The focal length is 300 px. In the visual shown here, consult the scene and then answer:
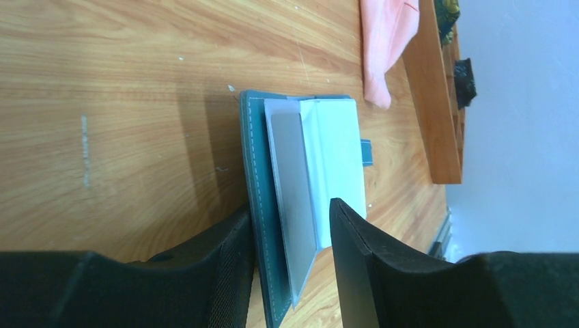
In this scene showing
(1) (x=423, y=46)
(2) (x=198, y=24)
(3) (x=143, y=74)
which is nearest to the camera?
(3) (x=143, y=74)

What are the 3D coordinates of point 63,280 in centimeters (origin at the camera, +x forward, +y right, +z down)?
(3.2, -2.5, 1.2)

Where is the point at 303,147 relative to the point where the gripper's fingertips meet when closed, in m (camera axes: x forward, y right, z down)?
(0.020, 0.006, -0.030)

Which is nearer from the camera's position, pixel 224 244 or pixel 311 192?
pixel 224 244

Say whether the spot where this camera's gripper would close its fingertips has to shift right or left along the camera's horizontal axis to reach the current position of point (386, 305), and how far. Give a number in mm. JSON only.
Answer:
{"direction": "right", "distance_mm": 19}

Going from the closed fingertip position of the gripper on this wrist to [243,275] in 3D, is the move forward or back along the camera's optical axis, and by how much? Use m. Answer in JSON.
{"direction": "back", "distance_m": 0.037}

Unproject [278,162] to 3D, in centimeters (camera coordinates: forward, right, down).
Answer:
(12.9, -0.7, -0.2)

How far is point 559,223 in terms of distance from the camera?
633 millimetres

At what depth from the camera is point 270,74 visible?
0.550ft

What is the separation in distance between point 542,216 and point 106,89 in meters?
0.837

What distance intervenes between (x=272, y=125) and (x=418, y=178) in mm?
399

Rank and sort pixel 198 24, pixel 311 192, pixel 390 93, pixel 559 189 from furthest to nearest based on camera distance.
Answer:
pixel 559 189
pixel 390 93
pixel 311 192
pixel 198 24

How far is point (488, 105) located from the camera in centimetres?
67.1

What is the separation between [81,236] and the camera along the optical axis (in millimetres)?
89

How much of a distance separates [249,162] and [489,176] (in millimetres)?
751

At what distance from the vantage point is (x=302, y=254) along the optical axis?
15.3 centimetres

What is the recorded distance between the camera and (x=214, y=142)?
133mm

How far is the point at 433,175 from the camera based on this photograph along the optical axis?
21.67 inches

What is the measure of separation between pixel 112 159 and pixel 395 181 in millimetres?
322

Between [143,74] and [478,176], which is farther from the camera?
[478,176]

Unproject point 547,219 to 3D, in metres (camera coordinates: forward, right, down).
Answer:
(0.643, 0.559, 0.115)

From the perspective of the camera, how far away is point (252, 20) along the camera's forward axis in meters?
0.157

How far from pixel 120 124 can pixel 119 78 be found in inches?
0.62

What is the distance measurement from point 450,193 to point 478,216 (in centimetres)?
8.4

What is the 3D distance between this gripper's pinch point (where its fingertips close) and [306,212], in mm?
20

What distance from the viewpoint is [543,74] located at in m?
0.610

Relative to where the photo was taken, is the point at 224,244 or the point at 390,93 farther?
the point at 390,93
